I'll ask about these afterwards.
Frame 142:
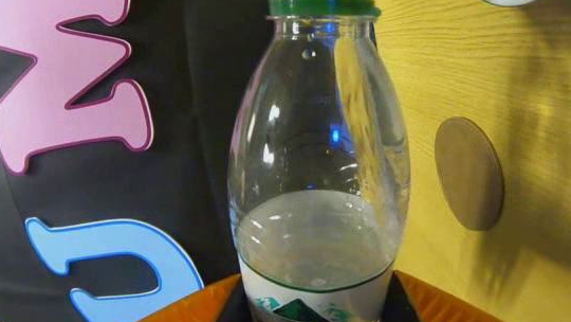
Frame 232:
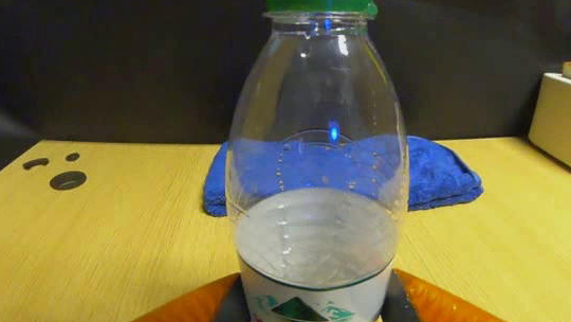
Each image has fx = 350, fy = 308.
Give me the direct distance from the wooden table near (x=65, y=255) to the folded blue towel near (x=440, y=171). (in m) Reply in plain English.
I get 0.427 m.
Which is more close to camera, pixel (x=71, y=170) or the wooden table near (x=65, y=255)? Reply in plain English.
That's the wooden table near (x=65, y=255).
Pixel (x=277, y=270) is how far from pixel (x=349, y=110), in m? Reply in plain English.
I'd say 0.061 m.
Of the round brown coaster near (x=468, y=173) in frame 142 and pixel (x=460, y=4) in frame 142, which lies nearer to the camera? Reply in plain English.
That's pixel (x=460, y=4) in frame 142.
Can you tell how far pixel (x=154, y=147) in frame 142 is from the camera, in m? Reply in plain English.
I'd estimate 0.502 m.
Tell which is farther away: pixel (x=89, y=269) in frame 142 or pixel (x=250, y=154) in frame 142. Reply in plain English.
Pixel (x=89, y=269) in frame 142 is deeper.
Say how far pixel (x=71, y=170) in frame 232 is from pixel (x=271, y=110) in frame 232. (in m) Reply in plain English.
0.439 m or so.
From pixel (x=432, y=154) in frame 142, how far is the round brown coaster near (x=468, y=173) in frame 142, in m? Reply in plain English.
approx 0.062 m
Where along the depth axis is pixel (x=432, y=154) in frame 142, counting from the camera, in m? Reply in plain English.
That's 0.283 m.
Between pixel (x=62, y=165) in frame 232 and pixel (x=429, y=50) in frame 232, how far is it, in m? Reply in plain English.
About 0.569 m.
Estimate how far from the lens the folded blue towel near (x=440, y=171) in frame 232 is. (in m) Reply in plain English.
Roughly 0.390 m.
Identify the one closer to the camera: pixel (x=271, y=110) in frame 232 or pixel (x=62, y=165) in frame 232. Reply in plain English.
The closer one is pixel (x=271, y=110) in frame 232.
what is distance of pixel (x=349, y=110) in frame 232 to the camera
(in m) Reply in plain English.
Roughly 0.088 m.
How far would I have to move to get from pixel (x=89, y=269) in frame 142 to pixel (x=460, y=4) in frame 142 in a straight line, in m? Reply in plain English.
The distance is about 0.693 m.
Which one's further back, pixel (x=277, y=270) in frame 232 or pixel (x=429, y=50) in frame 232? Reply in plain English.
Pixel (x=429, y=50) in frame 232 sits farther back.
